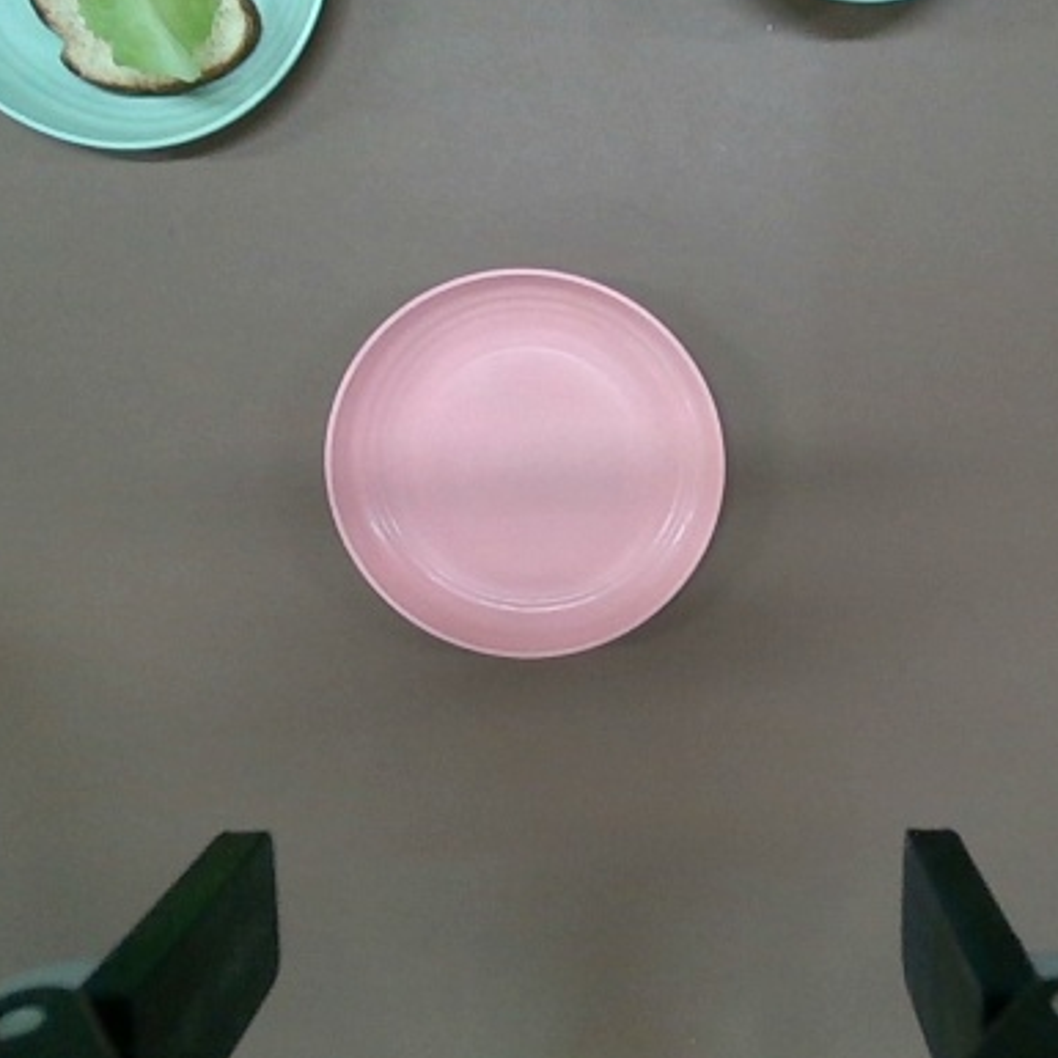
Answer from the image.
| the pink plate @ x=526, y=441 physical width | 0.198 m |
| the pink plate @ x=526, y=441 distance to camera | 0.553 m |
